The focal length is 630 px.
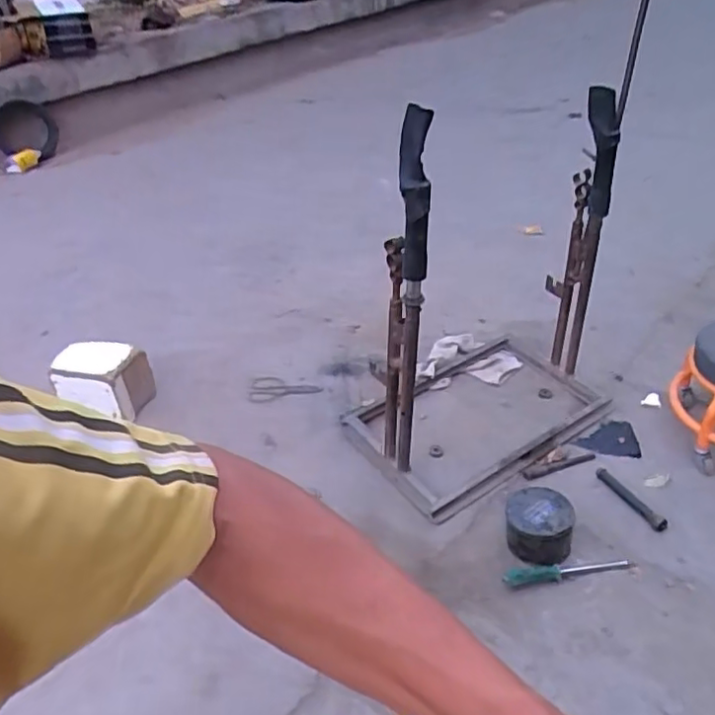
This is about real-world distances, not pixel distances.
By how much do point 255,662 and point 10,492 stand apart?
36.55 inches

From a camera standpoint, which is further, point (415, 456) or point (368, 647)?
point (415, 456)

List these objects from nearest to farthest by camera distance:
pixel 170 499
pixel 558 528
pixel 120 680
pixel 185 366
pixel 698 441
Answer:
pixel 170 499 < pixel 120 680 < pixel 558 528 < pixel 698 441 < pixel 185 366

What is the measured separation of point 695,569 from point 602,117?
865 mm

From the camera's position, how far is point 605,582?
1.121 m

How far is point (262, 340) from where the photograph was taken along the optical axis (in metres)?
1.950

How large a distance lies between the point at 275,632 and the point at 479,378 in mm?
1286

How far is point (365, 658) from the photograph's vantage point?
33.7 centimetres

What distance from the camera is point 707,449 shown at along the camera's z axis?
1.283m

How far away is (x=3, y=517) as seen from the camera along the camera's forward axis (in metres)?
0.252

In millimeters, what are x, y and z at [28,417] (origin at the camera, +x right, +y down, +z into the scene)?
(-142, 26, 272)

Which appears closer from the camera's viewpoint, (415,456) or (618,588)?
(618,588)

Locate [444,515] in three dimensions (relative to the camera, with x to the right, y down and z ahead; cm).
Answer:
(17.6, 31.7, 126.6)

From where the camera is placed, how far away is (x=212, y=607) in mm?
1127

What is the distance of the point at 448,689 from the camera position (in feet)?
1.054

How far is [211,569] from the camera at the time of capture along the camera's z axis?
1.184 ft

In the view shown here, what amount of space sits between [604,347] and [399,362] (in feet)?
2.772

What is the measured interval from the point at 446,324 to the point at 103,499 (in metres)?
1.671

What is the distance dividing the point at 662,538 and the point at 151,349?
4.645 feet

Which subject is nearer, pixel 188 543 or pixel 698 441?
pixel 188 543

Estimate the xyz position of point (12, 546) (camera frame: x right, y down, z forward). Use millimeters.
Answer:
(-143, 78, 261)

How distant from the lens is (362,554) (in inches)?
13.69

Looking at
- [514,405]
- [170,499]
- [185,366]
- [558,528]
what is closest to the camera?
[170,499]
